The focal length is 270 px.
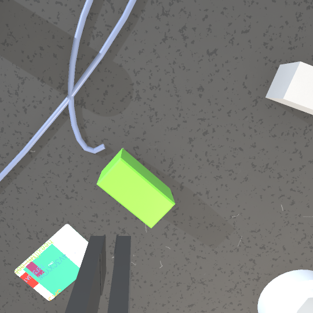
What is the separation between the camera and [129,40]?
0.781 ft

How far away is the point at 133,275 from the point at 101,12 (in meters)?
0.267

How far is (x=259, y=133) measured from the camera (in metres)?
0.268

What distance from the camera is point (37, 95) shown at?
0.797 feet

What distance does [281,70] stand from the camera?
247mm

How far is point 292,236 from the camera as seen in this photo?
0.300 meters

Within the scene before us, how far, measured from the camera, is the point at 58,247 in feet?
0.925

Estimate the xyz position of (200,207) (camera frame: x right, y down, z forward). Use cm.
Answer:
(4.5, 5.3, 28.3)

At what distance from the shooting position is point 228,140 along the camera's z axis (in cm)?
26.8

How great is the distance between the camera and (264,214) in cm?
29.1

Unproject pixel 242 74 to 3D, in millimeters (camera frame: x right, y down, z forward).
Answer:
(79, -75, 253)

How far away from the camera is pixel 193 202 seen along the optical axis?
282 mm

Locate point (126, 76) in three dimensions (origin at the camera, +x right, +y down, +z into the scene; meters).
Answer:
(-0.028, -0.073, 0.245)
